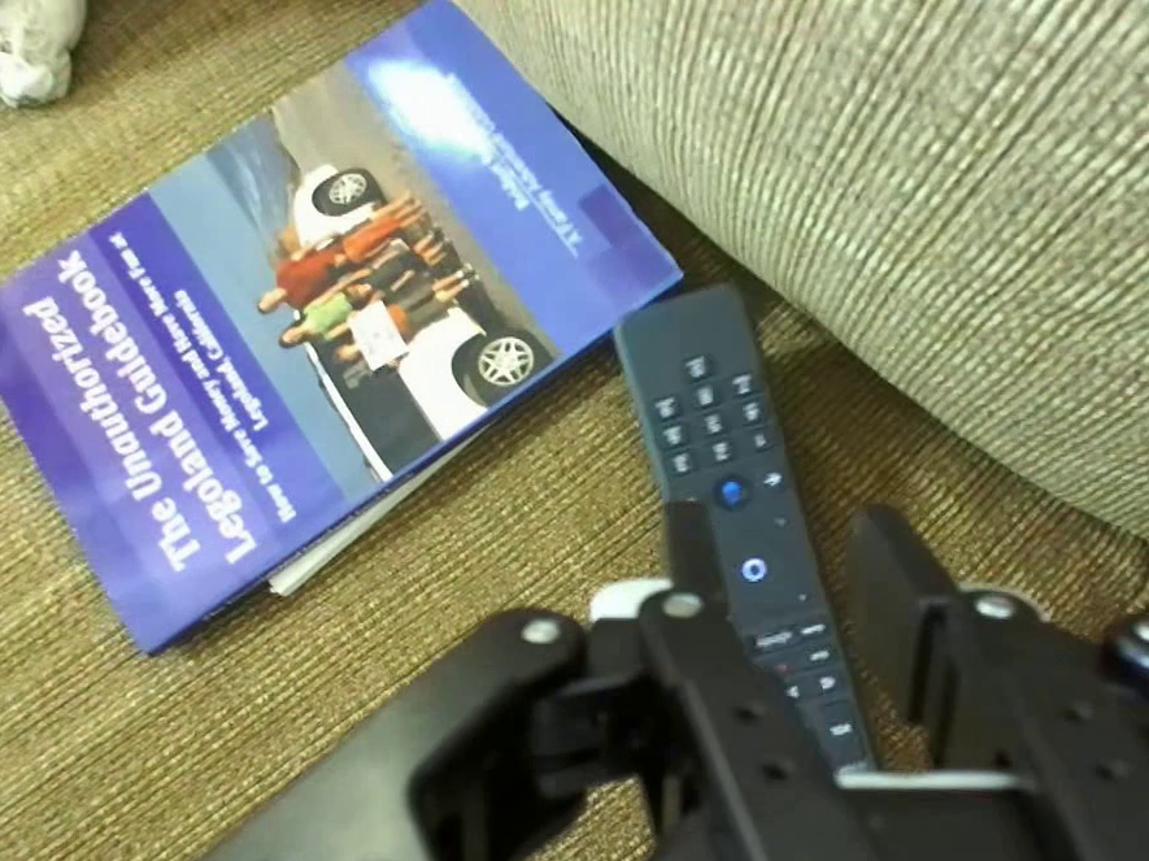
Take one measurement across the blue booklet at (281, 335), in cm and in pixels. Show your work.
True size ≈ 22.7 cm
Opposite edges: (50, 486), (578, 144)
Apparent size = sqrt((578 - 50)^2 + (486 - 144)^2) = 629 px
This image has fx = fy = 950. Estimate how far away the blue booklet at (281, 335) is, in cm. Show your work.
Distance from the camera = focal length * true size / apparent size = 950 * 22.7 / 629 = 34.3 cm
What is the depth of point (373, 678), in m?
0.333
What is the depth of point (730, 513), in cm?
32.1
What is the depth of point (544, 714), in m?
0.112
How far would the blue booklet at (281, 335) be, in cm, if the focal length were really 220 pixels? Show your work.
Distance from the camera = focal length * true size / apparent size = 220 * 22.7 / 629 = 7.9 cm
